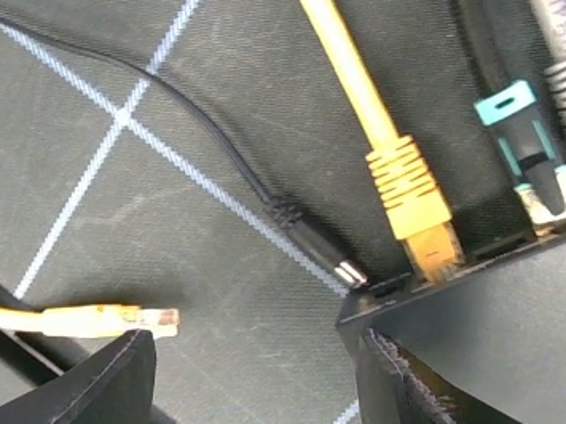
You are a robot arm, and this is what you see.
1. Which way is the switch port near 485,252 from the fingertips, left or right, and how far?
a) left 5.6 cm b) right 5.6 cm
b
2. Which way is the yellow plug near 410,193 from the fingertips, left or right, and how far?
a) left 3.7 cm b) right 3.7 cm
b
3. Along the direction of approach, how far does the switch port near 485,252 lie ahead of the tips?
1.9 cm.
4. By how much should the gripper move forward to bring its tips level with the yellow plug near 410,193?
a) 10.5 cm b) 5.3 cm c) 20.8 cm d) 2.7 cm
d
